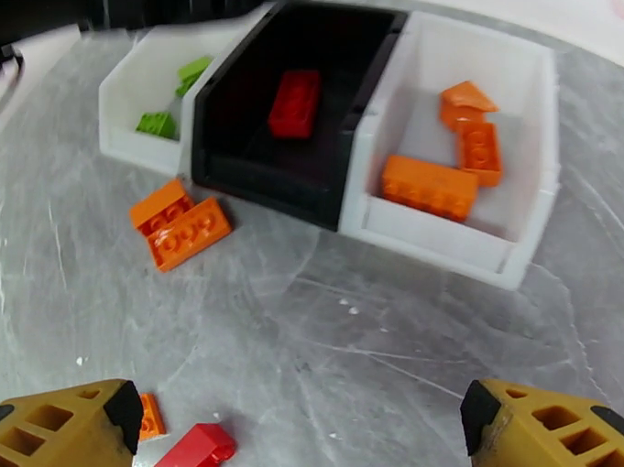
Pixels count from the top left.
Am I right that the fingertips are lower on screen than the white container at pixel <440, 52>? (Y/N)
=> Y
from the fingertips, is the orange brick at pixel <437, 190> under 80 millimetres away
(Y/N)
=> N
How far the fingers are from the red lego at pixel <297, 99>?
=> 270 millimetres
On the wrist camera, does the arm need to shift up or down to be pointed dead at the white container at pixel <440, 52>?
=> Up
